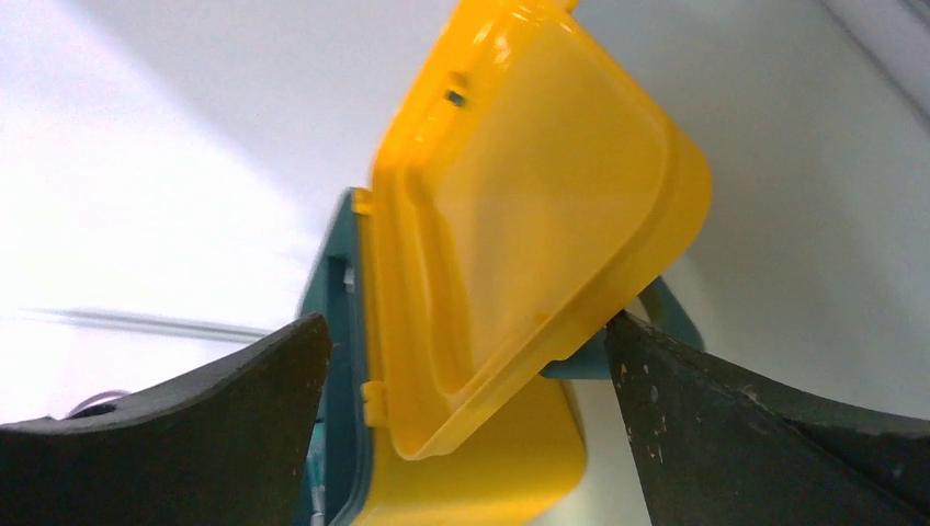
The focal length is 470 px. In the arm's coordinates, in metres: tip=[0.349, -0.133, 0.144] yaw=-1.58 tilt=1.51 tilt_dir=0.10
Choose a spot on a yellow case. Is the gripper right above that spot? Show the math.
Yellow case: pixel (534, 205)
Going straight down, the gripper lands at: (728, 385)
Error right in the image: about -0.004 m
Error up in the image: about 0.064 m
Image right, in the arm's axes = (cos(yaw), sin(yaw)) = (cos(-1.58), sin(-1.58)) = (-0.009, -1.000)
Image up, in the arm's axes = (-sin(yaw), cos(yaw)) = (1.000, -0.009)
Move = error right * image right + error up * image up = -0.004 * (-0.009, -1.000) + 0.064 * (1.000, -0.009) = (0.064, 0.003) m
Target = tip + move = (0.349, -0.133) + (0.064, 0.003) = (0.413, -0.130) m
Length of the move = sqrt(0.064^2 + 0.003^2) = 0.064 m
Lined up (within 0.02 m)? 0.064 >= 0.02, so no
